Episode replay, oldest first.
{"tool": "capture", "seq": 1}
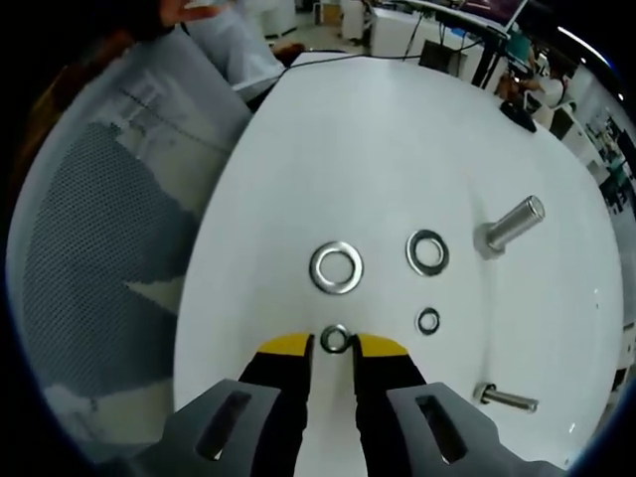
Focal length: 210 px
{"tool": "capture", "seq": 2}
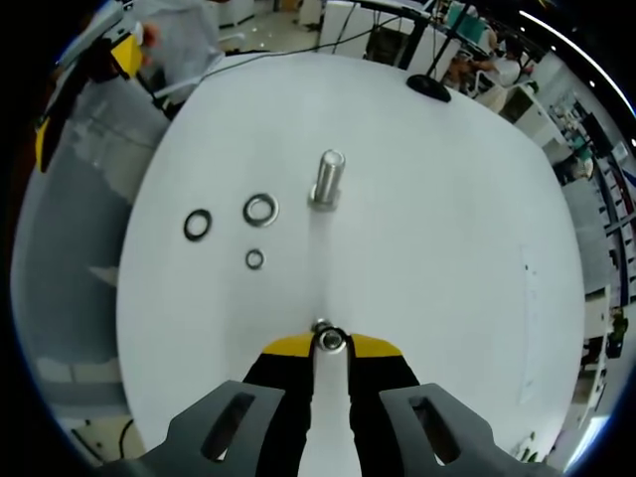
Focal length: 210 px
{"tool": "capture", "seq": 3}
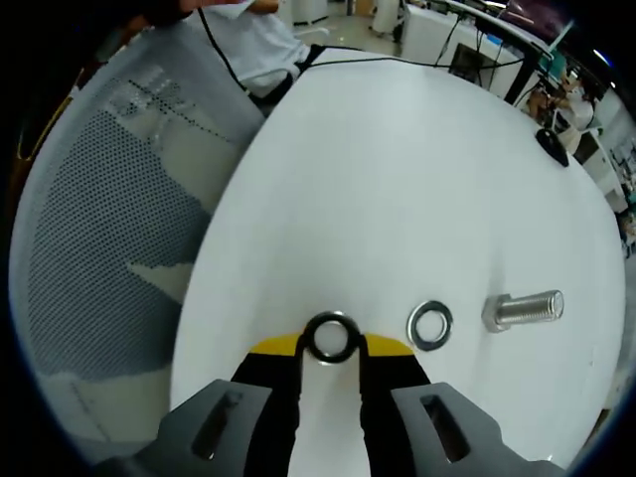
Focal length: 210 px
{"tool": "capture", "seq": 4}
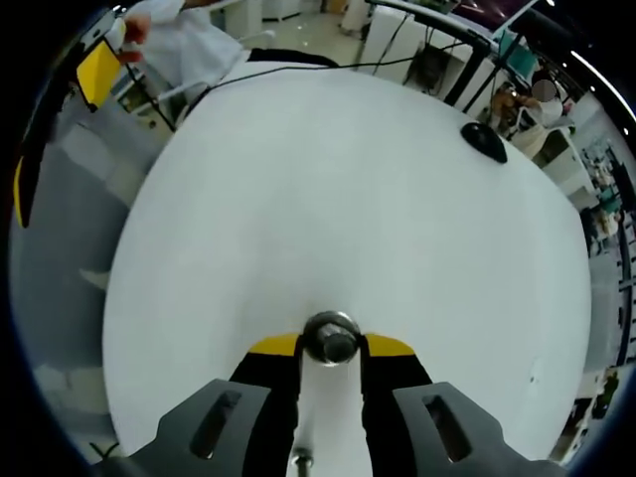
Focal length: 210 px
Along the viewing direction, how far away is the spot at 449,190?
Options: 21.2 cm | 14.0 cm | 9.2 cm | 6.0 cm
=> 21.2 cm
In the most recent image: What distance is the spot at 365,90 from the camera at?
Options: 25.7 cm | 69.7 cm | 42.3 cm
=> 25.7 cm
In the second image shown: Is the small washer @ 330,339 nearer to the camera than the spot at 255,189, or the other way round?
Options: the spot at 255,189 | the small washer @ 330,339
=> the small washer @ 330,339
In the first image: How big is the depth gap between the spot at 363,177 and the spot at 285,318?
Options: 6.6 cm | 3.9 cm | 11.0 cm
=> 3.9 cm
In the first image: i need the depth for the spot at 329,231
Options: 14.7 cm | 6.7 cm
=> 14.7 cm
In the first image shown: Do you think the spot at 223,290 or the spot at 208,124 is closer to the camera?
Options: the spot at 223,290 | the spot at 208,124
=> the spot at 223,290
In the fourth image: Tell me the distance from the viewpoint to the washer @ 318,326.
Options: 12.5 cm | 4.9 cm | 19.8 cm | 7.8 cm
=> 12.5 cm
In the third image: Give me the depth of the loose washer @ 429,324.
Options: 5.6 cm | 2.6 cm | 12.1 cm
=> 12.1 cm
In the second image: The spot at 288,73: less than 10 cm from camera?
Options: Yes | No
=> No
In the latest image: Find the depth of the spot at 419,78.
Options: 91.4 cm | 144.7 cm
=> 144.7 cm
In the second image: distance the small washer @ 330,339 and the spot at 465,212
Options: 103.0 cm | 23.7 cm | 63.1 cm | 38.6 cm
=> 23.7 cm
